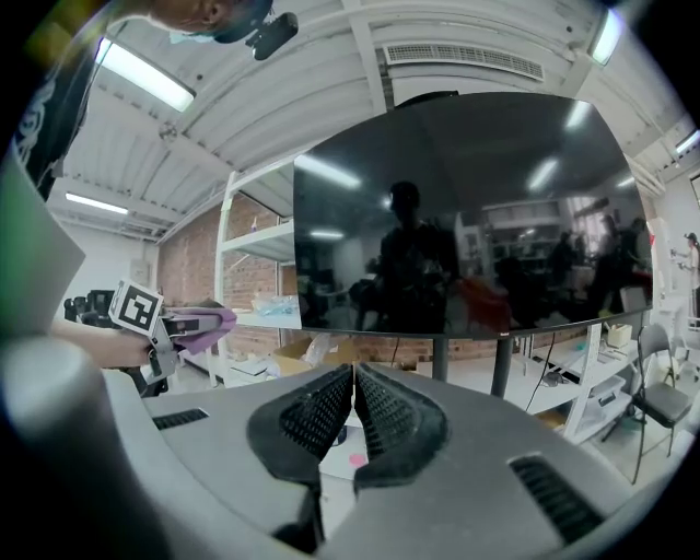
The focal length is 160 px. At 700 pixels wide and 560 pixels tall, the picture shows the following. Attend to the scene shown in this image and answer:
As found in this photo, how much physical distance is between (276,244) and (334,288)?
0.636 m

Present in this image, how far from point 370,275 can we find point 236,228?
6.951ft

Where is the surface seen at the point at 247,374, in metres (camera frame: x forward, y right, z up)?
(0.767, -0.584, -0.514)

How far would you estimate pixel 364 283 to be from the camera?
0.470 meters

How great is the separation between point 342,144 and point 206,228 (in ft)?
8.961

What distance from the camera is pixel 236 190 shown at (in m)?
0.922

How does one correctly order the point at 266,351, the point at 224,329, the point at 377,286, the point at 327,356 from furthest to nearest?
1. the point at 266,351
2. the point at 327,356
3. the point at 377,286
4. the point at 224,329

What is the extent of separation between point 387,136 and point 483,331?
2.001 feet

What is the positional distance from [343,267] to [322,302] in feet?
0.466

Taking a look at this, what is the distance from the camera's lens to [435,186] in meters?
0.363

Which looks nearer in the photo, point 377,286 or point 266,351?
point 377,286

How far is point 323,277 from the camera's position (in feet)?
1.762

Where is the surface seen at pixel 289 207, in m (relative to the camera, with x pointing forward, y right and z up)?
(1.298, -0.539, 0.645)

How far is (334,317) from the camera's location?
0.524 meters

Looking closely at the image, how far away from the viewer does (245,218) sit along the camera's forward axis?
1.761 m

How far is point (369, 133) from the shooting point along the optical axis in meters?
0.436

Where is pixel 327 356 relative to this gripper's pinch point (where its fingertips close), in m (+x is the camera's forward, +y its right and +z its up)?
(0.580, -0.101, -0.268)

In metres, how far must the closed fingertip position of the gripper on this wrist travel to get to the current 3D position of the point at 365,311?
0.368

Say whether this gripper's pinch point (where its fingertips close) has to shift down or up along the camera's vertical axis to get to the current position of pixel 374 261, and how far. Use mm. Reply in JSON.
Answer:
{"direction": "up", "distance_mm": 110}

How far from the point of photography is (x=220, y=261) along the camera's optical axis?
87.7cm

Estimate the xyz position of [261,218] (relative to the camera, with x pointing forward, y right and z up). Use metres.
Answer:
(1.674, -1.022, 0.729)

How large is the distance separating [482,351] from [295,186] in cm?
159.8

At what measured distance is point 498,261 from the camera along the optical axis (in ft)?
1.004

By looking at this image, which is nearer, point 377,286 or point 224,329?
point 224,329

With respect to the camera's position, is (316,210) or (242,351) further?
(242,351)

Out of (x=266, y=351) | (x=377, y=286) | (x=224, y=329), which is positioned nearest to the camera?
(x=224, y=329)

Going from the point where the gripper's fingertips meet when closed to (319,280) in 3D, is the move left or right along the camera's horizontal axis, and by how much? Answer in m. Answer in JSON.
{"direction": "left", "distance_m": 0.101}
